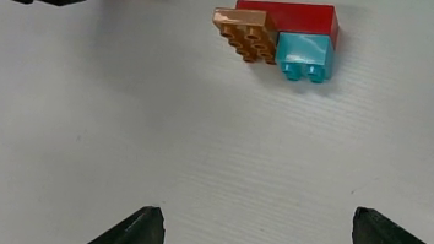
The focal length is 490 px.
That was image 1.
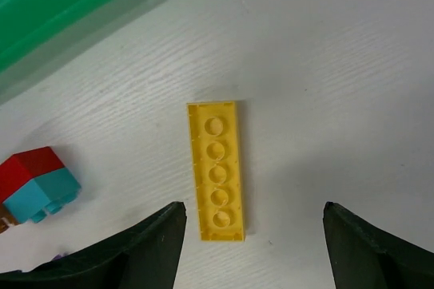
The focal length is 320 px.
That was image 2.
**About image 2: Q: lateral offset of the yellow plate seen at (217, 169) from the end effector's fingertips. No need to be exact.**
24 mm to the left to line up with the yellow plate seen at (217, 169).

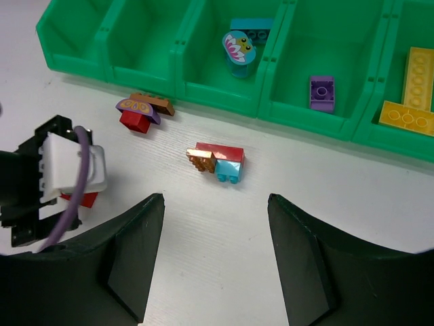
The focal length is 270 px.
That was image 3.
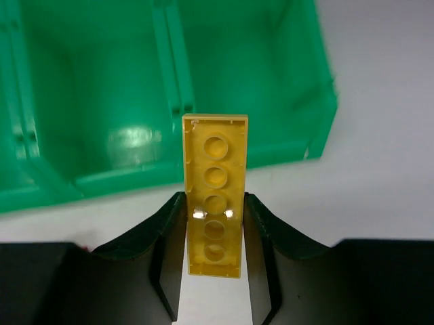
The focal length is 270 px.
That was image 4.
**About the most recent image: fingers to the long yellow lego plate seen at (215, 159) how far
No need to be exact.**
The gap is 31 mm.

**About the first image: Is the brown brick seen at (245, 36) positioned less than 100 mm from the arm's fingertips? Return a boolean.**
false

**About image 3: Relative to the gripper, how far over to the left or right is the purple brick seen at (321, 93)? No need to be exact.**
Probably 145 mm to the right.

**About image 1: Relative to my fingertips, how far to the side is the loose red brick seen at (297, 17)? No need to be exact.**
That's 24 mm to the right.

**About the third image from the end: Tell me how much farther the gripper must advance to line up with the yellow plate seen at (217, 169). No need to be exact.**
About 53 mm.

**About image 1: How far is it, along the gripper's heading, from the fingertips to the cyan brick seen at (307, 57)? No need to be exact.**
Approximately 152 mm.

